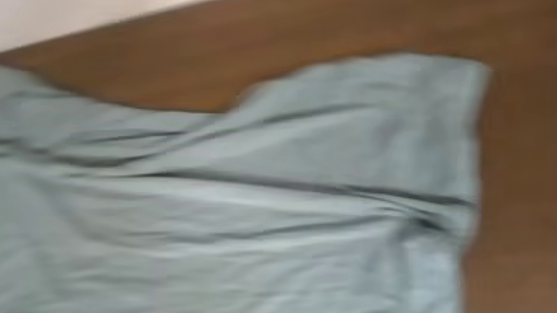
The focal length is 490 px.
(1) Checking: how far is the point at [500, 165] from my camera right now?
Options: 18.3 inches | 32.3 inches | 10.3 inches
Solution: 18.3 inches
(2) Give the depth of the point at [430, 70] relative to the camera.
Options: 30.5 inches | 47.5 inches | 12.6 inches | 19.6 inches
Solution: 19.6 inches
(3) Nearer to camera: the point at [430, 88], or the point at [44, 21]?
Options: the point at [430, 88] | the point at [44, 21]
Solution: the point at [430, 88]
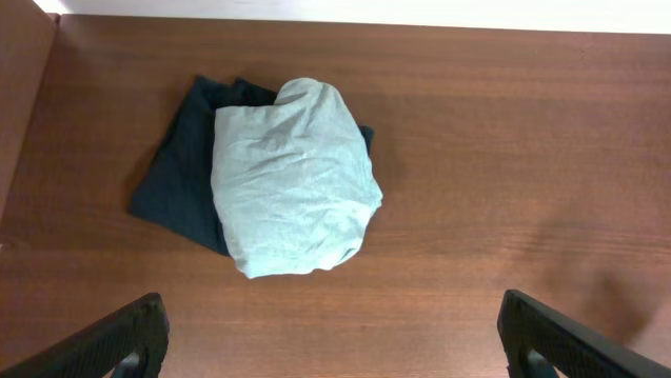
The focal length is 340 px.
(4) Checking: how far is the point at [304, 22] from my camera right now?
Options: 24.7 inches | 13.9 inches
Solution: 24.7 inches
(5) Give the depth of the point at [361, 68] relative to the camera.
Options: 23.7 inches | 46.9 inches | 92.8 inches | 183.4 inches
Solution: 23.7 inches
(6) Nearer to camera: the point at [466, 111], or the point at [279, 256]?
Options: the point at [279, 256] | the point at [466, 111]
Solution: the point at [279, 256]
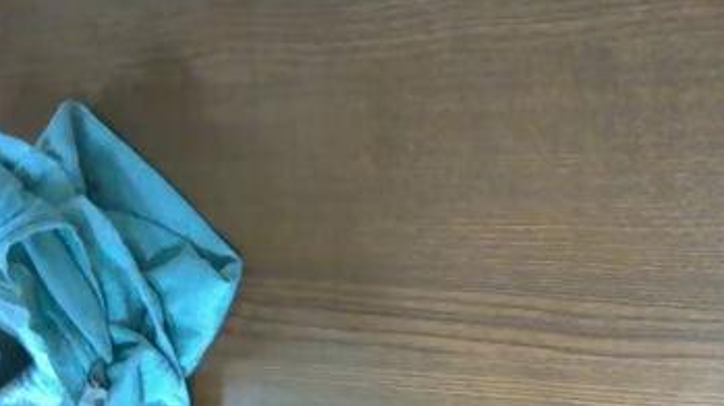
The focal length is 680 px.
(7) Checking: how far is the point at [409, 243] from my camera right now?
Options: 10.1 inches | 15.5 inches
Solution: 15.5 inches
(8) Give the depth of the point at [465, 46] relative to the camera.
Options: 8.0 inches | 15.0 inches
Solution: 15.0 inches
(9) Nearer to camera: the point at [492, 382], or the point at [235, 396]?
Options: the point at [492, 382] | the point at [235, 396]
Solution: the point at [492, 382]
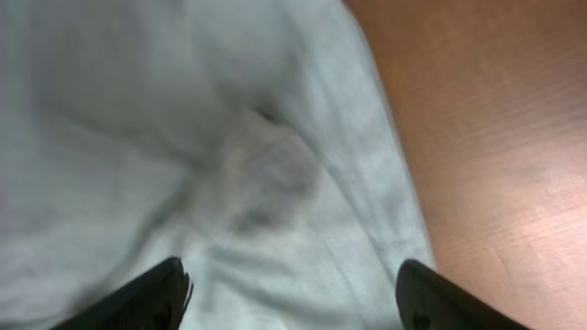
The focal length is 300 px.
(10) Checking: how far is the point at [52, 179] from my camera right now?
Options: 14.6 inches | 7.3 inches
Solution: 7.3 inches
(11) Give the depth of the point at [366, 145] relative to the camera.
Options: 5.5 inches | 10.4 inches
Solution: 5.5 inches
(12) Nearer to camera: the point at [187, 270], or the point at [579, 224]?
Options: the point at [187, 270] | the point at [579, 224]
Solution: the point at [579, 224]
